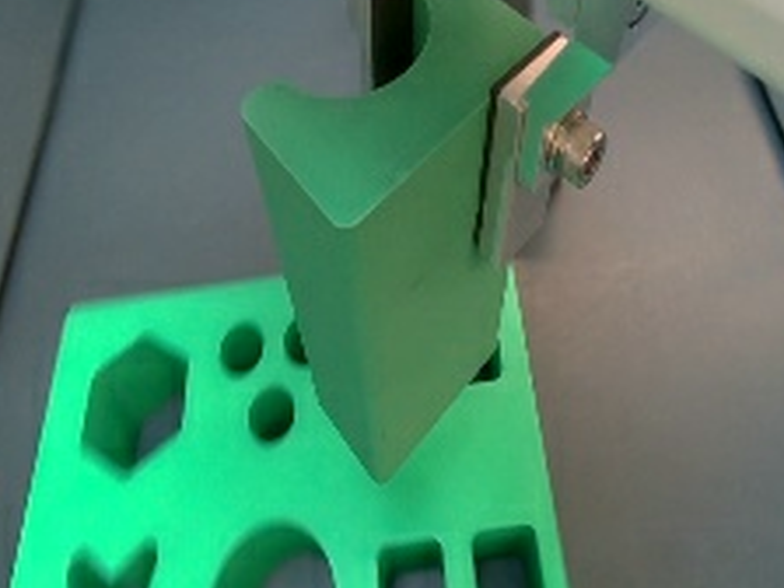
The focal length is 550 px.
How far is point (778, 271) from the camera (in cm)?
32.2
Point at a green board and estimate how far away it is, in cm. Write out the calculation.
Pixel: (187, 530)
Edges: (29, 504), (551, 504)
Size in the image = 551 - 29 = 522 px
Real size: about 22.8 cm
Depth = focal length * real size / size in the image = 550 * 22.8 / 522 = 24.0 cm
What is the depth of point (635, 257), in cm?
33.2
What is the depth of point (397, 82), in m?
0.116
